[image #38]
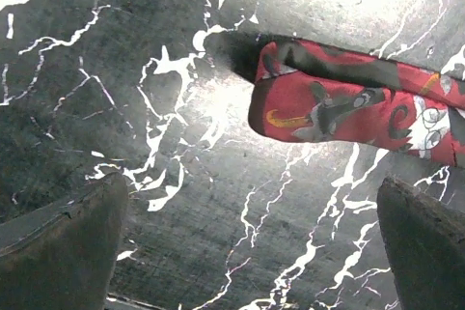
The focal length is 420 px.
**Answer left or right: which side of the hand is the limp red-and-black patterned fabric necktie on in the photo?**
right

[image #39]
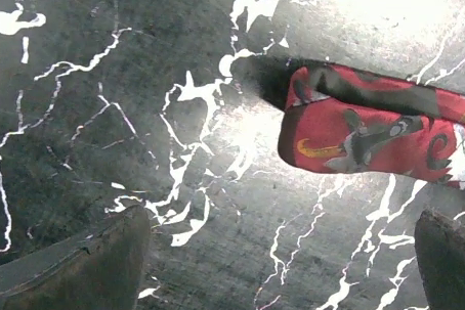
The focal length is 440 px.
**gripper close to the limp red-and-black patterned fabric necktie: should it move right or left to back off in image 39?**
left

